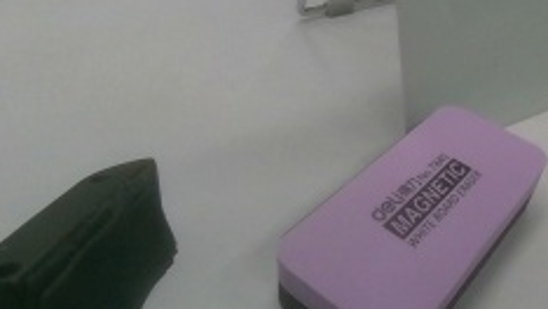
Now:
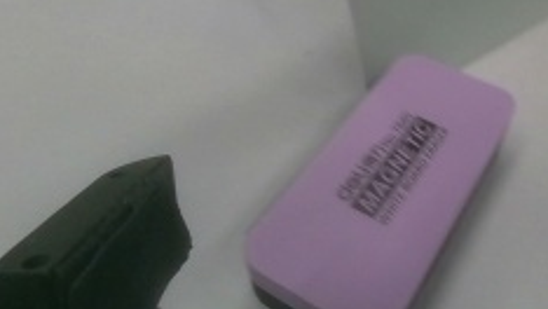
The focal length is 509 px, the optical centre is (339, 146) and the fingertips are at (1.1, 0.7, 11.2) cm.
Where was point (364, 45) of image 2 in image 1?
[408, 92]
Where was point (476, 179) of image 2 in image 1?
[504, 222]
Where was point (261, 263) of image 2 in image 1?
[292, 262]
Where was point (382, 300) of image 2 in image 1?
out of view
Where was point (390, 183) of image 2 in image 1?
[422, 211]
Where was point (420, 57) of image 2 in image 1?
[459, 108]
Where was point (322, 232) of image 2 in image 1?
[352, 245]
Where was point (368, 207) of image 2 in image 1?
[400, 229]
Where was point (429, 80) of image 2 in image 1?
[467, 129]
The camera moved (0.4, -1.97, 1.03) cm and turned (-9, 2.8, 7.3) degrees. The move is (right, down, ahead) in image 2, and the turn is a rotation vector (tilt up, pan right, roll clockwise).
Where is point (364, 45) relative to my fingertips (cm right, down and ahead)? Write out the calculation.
Match in image 1: (408, 92)
Lens distortion: small
Without the rotation = (408, 92) rotated by (9, -2.8, -7.3) degrees = (372, 3)
Disparity in y = 3 − 45 = -42 px
Pixels from centre = 3 − 146 = -143 px
Depth = (focal length × move down − pixels from centre × move ahead) ÷ disparity = (509 × (-1.97) − (-143) × 1.03) ÷ (-42) = (-1002.73 − (-147.29)) ÷ (-42) = -855.44 ÷ (-42) = 20.4 cm
Right of the camera = (x − centre x) × depth ÷ focal length = (364 − 339) × 20.4 ÷ 509 = 1.0 cm
Down from the camera = (y − centre y) × depth ÷ focal length = (45 − 146) × 20.4 ÷ 509 = -4.0 cm
From the fingertips = (right, down, depth) − fingertips = (1.0, -4.0, 20.4) − (1.1, 0.7, 11.2) = (-0.1, -4.7, 9.2) cm
Between the fingers? no
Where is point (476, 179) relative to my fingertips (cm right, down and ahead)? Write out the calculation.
Match in image 1: (504, 222)
Lens distortion: small
Without the rotation = (504, 222) rotated by (9, -2.8, -7.3) degrees = (479, 122)
Disparity in y = 122 − 179 = -57 px
Pixels from centre = 122 − 146 = -24 px
Depth = (focal length × move down − pixels from centre × move ahead) ÷ disparity = (509 × (-1.97) − (-24) × 1.03) ÷ (-57) = (-1002.73 − (-24.72)) ÷ (-57) = -978.01 ÷ (-57) = 17.2 cm
Right of the camera = (x − centre x) × depth ÷ focal length = (476 − 339) × 17.2 ÷ 509 = 4.6 cm
Down from the camera = (y − centre y) × depth ÷ focal length = (179 − 146) × 17.2 ÷ 509 = 1.1 cm
From the fingertips = (right, down, depth) − fingertips = (4.6, 1.1, 17.2) − (1.1, 0.7, 11.2) = (3.5, 0.4, 6.0) cm
Between the fingers? no
